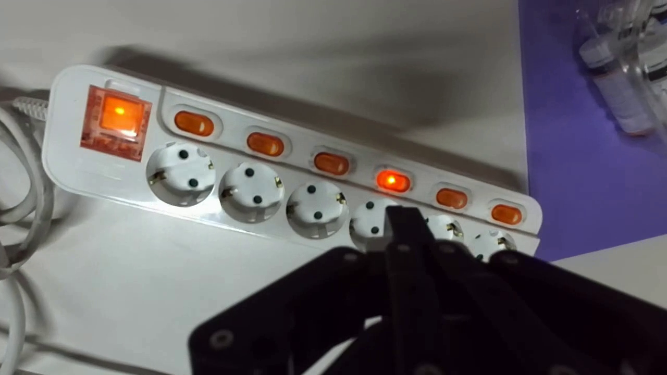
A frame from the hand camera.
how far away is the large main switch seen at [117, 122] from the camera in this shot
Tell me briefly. 21.4 cm, roughly.
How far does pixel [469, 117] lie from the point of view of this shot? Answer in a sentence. The depth is 27.8 cm.
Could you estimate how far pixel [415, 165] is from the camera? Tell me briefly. About 24.7 cm from the camera.
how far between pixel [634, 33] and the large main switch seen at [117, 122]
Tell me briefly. Best guess: 32.5 cm.
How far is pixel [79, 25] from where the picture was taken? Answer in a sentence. It's roughly 23.3 cm from the lens.
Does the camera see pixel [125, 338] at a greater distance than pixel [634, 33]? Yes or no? yes
